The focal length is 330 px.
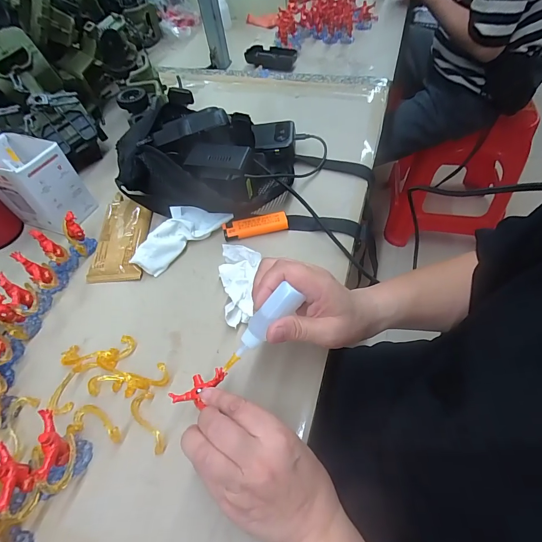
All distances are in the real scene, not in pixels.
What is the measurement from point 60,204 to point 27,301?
13.4cm

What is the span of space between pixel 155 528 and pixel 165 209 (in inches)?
13.16

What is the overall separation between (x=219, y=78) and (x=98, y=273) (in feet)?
1.698

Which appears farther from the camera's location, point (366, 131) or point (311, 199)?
point (366, 131)

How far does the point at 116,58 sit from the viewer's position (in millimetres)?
603

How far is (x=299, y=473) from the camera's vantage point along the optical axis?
0.725 ft

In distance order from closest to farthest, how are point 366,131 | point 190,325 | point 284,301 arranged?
point 284,301, point 190,325, point 366,131

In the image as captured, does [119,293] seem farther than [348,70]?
No

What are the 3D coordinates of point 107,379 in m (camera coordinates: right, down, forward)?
(-0.155, 0.103, 0.320)

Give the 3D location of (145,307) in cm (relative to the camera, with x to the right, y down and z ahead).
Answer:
(-14.1, 4.1, 38.0)

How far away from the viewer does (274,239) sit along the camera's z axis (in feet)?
1.375

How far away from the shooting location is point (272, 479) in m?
0.210

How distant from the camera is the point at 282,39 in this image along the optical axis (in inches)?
30.62

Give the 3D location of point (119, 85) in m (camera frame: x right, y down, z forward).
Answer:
(-0.293, -0.359, 0.666)

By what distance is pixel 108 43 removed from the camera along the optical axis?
0.589m

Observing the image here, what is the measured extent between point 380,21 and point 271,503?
102.1 cm

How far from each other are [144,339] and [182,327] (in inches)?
1.56

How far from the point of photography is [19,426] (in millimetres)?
313

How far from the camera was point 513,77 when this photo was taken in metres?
0.816

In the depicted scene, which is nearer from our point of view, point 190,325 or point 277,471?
point 277,471

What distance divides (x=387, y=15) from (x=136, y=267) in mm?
906

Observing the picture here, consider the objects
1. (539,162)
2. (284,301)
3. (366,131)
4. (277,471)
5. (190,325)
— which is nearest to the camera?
(277,471)

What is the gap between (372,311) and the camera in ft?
0.967
